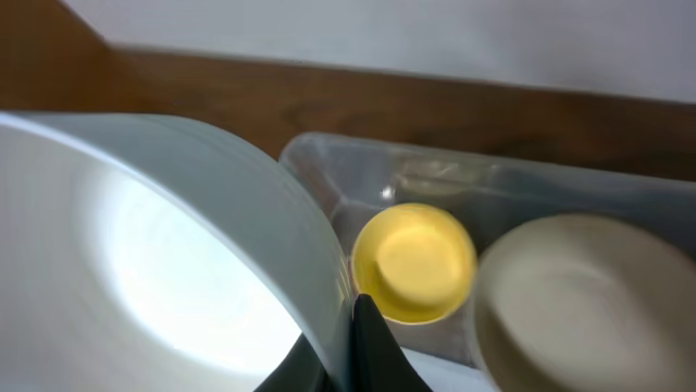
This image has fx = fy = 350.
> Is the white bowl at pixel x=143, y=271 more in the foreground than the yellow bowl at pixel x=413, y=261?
Yes.
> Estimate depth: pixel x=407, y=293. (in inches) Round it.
14 inches.
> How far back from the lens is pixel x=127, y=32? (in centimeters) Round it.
68 centimeters.
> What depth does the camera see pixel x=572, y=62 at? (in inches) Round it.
15 inches.
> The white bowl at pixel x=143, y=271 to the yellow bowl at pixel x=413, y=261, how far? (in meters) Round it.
0.28 meters.
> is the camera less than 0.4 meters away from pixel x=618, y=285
Yes.
